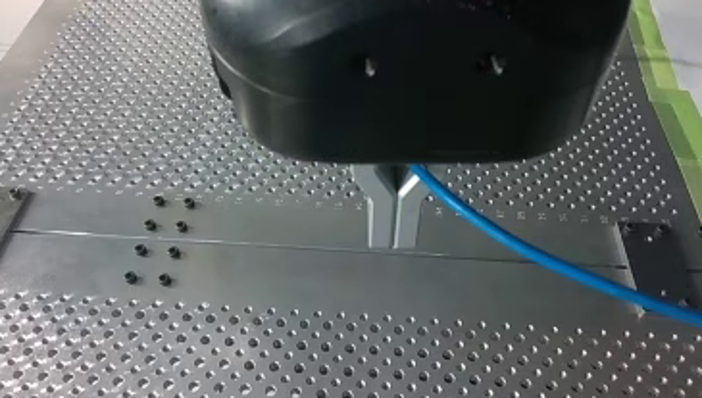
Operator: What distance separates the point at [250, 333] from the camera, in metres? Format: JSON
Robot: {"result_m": 0.485}
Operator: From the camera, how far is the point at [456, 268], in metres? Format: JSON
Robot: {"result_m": 0.532}
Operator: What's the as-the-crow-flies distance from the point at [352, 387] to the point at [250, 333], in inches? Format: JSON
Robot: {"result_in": 3.8}
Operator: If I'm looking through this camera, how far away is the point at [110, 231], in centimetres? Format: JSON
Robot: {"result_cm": 55.2}
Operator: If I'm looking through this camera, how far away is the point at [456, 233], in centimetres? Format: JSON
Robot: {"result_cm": 55.9}
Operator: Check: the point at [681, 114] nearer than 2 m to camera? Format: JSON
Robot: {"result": true}
